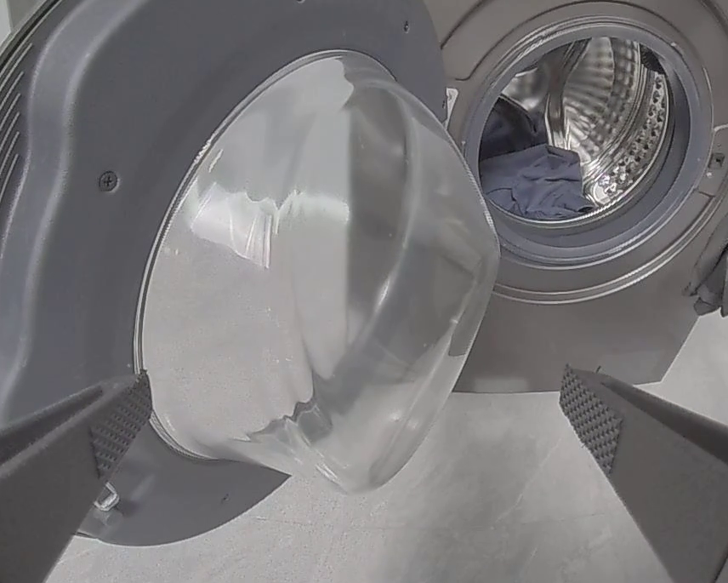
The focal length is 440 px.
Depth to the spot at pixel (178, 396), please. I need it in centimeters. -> 21.9 cm.
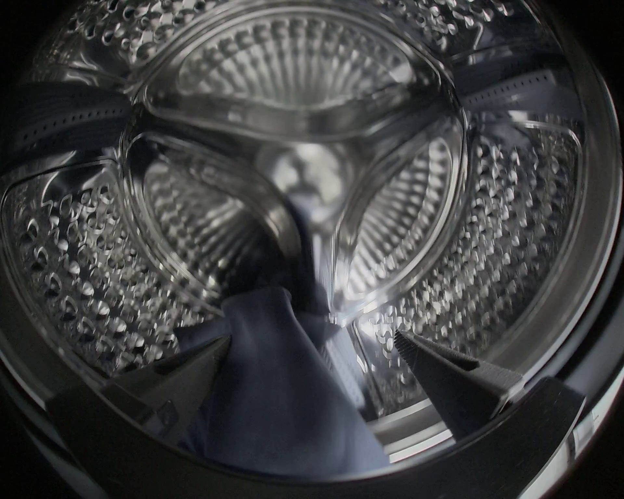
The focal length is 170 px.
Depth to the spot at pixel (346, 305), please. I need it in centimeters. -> 27.4 cm.
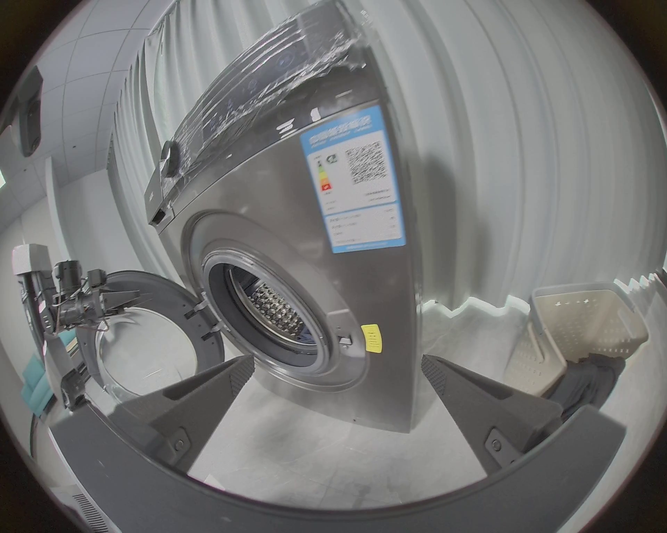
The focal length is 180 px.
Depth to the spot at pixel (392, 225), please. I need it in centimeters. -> 14.0 cm.
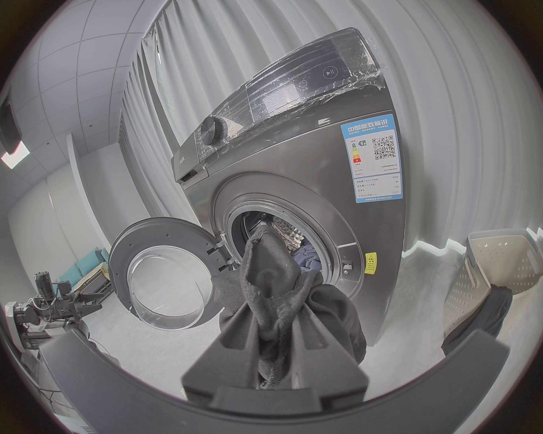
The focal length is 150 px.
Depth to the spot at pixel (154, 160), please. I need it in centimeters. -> 160.5 cm.
